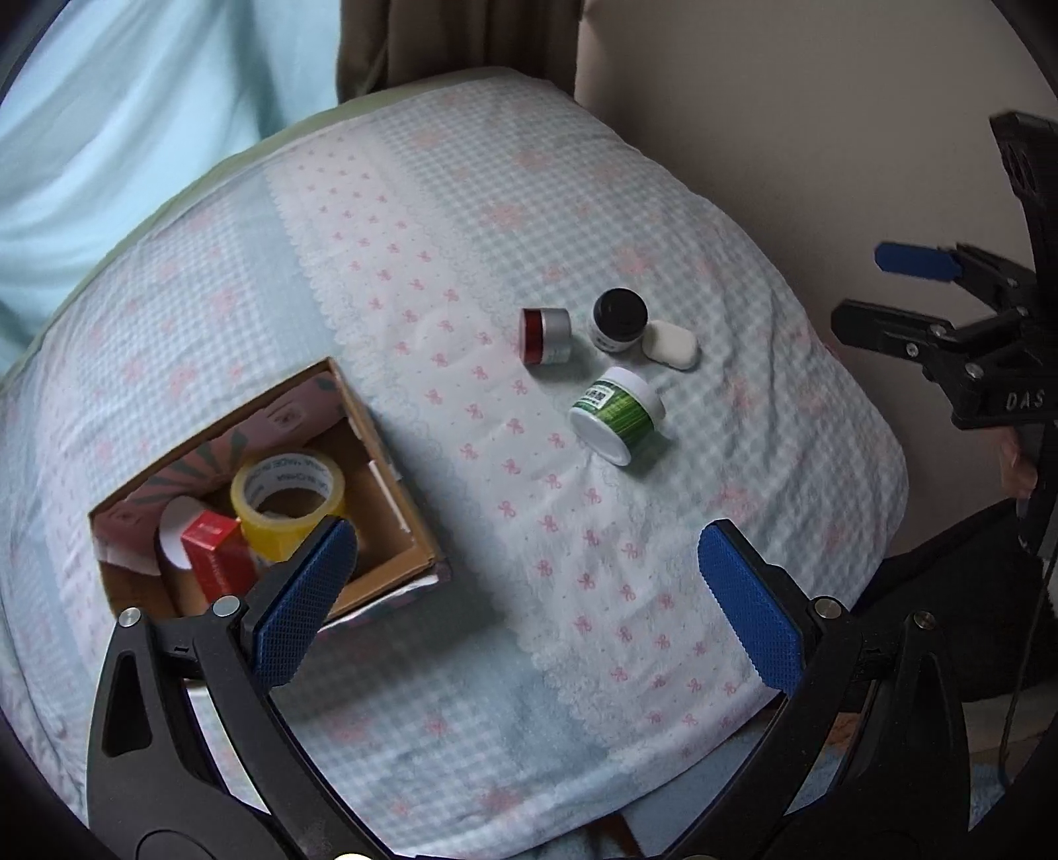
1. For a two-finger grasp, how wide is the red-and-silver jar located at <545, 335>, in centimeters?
~4.5 cm
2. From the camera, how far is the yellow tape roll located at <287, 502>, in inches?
~12.4 in
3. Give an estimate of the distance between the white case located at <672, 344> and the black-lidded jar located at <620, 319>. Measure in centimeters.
~6.6 cm
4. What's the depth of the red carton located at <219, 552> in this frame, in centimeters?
~22.2 cm
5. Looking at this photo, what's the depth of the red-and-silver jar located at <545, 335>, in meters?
~0.347 m
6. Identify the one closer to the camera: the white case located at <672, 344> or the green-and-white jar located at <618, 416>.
The green-and-white jar
